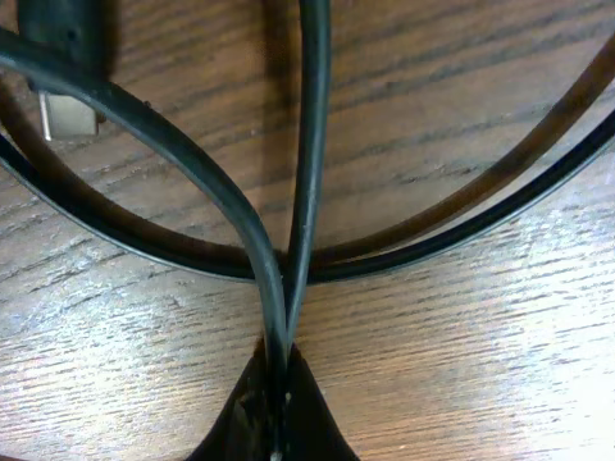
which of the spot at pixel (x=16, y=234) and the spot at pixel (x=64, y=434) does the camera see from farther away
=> The spot at pixel (x=64, y=434) is the farther one.
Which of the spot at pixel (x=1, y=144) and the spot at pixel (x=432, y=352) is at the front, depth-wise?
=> The nearer one is the spot at pixel (x=1, y=144).
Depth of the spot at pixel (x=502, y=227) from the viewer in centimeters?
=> That's 8.0cm.
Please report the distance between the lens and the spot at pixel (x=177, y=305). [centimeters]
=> It's roughly 8.7cm from the lens.
